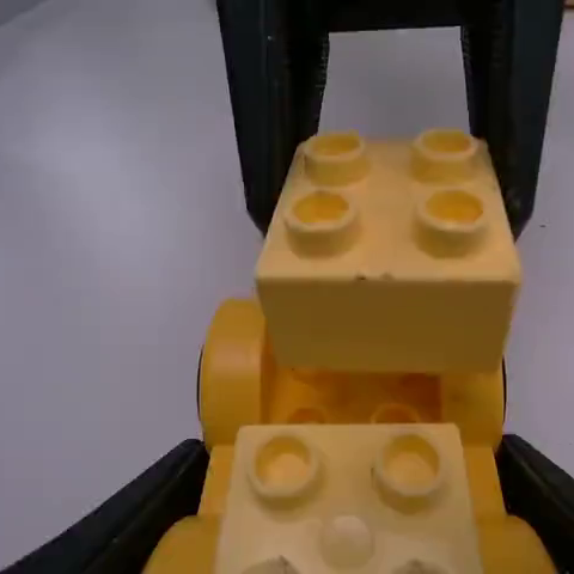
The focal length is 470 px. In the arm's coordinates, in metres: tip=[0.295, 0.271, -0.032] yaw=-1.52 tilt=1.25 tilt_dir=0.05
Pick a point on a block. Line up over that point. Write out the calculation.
Block: pixel (390, 272)
Spot straight below the gripper: (354, 464)
Gap right in the image ≈ 0.005 m
Gap up in the image ≈ 0.000 m
Image right, in the arm's axes = (cos(yaw), sin(yaw)) = (cos(-1.52), sin(-1.52)) = (0.051, -0.999)
Image up, in the arm's axes = (-sin(yaw), cos(yaw)) = (0.999, 0.051)
Move = gap right * image right + gap up * image up = 0.005 * (0.051, -0.999) + 0.000 * (0.999, 0.051) = (0.000, -0.005) m
New position = tip + move = (0.295, 0.271) + (0.000, -0.005) = (0.295, 0.266) m
Distance to move = sqrt(0.000^2 + (-0.005)^2) = 0.005 m
Lined up before the move (within 0.02 m)? 0.005 < 0.02, so yes
